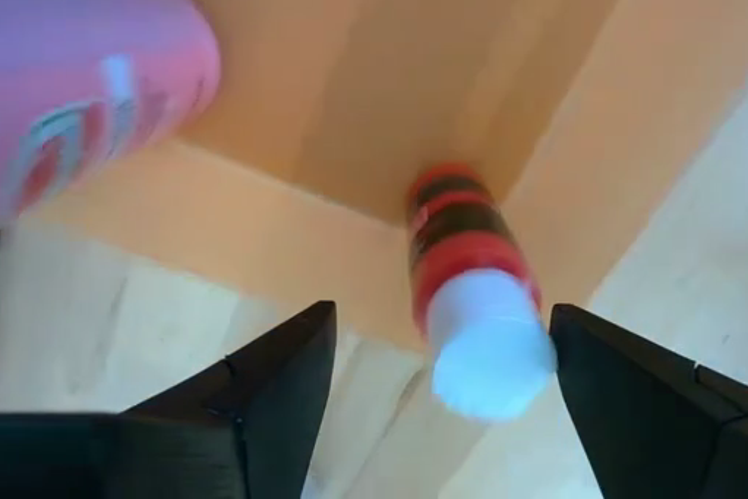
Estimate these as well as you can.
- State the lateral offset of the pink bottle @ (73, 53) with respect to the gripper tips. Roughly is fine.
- left by 7 centimeters
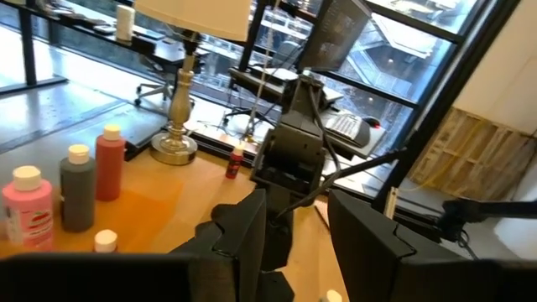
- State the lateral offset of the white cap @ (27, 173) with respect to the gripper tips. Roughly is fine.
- left by 33 centimeters
